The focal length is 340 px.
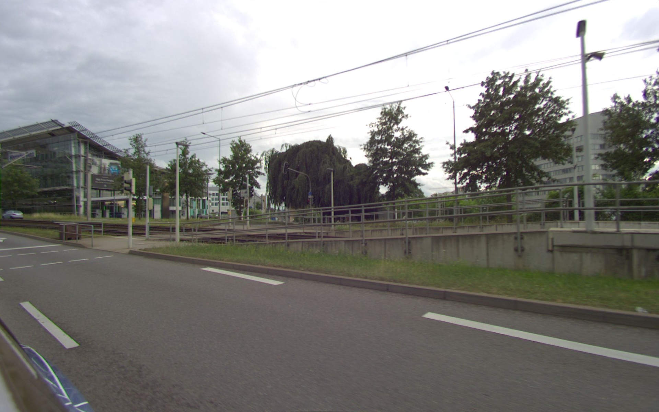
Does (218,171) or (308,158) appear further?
(218,171)

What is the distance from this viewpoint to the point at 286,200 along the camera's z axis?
40891 millimetres

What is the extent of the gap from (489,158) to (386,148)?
9084mm

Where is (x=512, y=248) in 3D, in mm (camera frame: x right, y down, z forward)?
(3880, 876, 7051)

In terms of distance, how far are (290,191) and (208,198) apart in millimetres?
29896

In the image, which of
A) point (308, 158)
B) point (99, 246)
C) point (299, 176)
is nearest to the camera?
point (99, 246)

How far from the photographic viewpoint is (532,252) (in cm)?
686

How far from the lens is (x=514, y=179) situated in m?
30.8

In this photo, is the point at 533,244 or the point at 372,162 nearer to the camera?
the point at 533,244

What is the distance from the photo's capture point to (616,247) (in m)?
6.13

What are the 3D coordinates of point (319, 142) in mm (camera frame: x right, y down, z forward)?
(-659, -7360, 41817)

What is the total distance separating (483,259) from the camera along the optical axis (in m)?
7.37

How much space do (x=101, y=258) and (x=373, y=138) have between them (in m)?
25.0

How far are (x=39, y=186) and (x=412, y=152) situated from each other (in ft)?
255

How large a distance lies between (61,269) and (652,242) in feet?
43.4

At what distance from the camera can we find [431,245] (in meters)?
8.00

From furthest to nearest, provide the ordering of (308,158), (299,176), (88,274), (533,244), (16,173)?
1. (16,173)
2. (308,158)
3. (299,176)
4. (88,274)
5. (533,244)

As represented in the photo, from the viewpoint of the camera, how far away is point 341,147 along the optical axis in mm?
41875

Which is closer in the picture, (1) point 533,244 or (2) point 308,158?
(1) point 533,244

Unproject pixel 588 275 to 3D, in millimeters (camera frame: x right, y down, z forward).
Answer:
(4683, 1212, 6080)

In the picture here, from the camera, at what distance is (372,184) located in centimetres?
3431

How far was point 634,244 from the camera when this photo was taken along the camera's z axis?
241 inches

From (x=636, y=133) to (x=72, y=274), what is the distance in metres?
29.7
